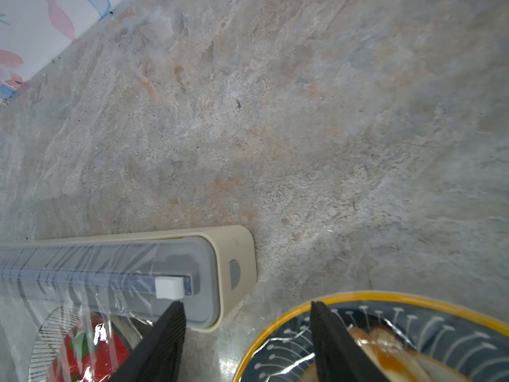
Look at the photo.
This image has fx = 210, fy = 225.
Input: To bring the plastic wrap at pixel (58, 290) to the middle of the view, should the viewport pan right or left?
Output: Left
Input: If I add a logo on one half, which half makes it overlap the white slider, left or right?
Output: Left
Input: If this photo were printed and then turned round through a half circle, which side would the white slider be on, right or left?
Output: Right
